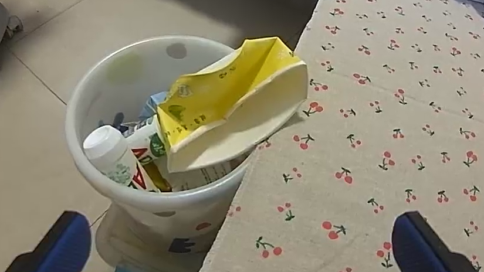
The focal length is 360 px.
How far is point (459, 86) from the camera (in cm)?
33.2
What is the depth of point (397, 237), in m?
0.101
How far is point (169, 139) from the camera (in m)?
0.270
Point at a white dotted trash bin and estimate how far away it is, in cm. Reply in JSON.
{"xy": [115, 98], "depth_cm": 37.1}
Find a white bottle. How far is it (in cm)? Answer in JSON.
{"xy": [108, 148], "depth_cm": 28.3}
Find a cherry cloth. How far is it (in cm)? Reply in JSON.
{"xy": [462, 168], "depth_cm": 26.6}
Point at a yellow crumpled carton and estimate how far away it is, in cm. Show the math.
Pixel: (232, 103)
Opposite edges: (162, 143), (305, 63)
Apparent size = sqrt((305 - 162)^2 + (143 - 63)^2) = 164 px
Actual size: about 12.4 cm
Distance from the camera = focal length * actual size / apparent size = 360 * 12.4 / 164 = 27.2 cm
